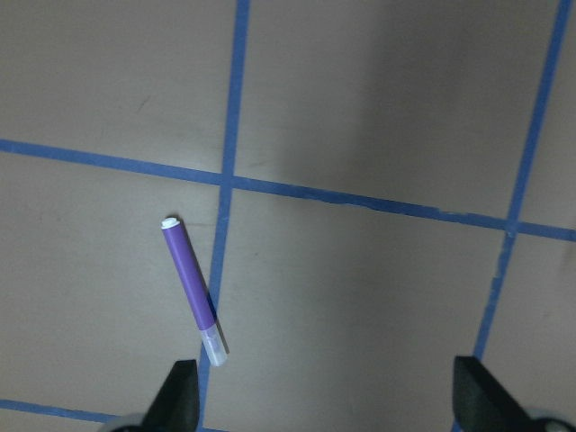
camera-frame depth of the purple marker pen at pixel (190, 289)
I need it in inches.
Approximately 13.6 in.
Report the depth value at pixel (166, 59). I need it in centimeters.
Approximately 31.7 cm.
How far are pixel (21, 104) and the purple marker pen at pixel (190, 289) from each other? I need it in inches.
Approximately 7.7 in.
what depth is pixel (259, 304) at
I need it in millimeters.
Approximately 361 mm.
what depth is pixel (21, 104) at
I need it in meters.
Approximately 0.322 m.
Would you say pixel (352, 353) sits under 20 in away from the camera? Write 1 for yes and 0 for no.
1
